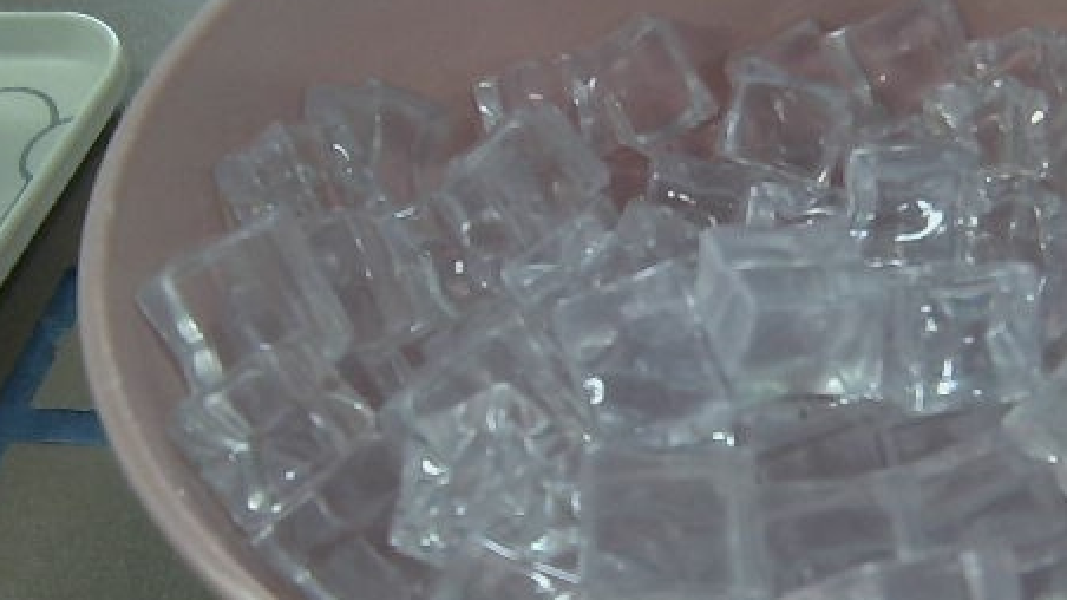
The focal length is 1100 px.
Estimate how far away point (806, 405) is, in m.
0.166
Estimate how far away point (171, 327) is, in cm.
15.6
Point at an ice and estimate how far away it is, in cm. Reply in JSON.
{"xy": [669, 518], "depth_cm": 14.7}
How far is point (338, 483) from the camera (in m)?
0.149
